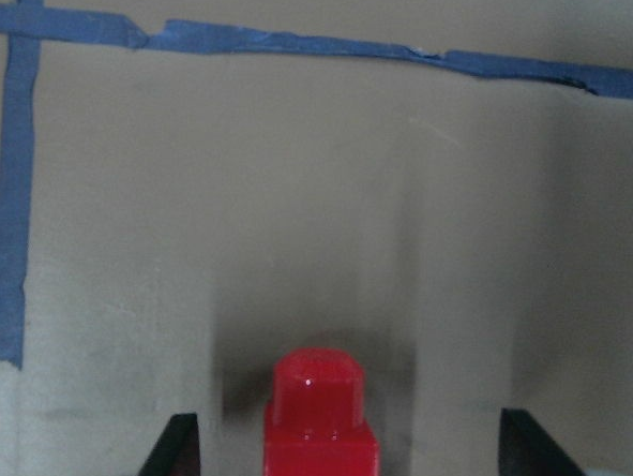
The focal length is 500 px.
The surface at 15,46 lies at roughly 0.150 m from the camera.
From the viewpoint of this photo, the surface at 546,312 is 0.169 m away.
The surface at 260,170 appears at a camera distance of 0.158 m.
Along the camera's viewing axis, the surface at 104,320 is 0.155 m out.
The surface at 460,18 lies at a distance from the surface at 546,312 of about 0.101 m.
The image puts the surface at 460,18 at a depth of 0.163 m.
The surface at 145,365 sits 0.157 m from the camera.
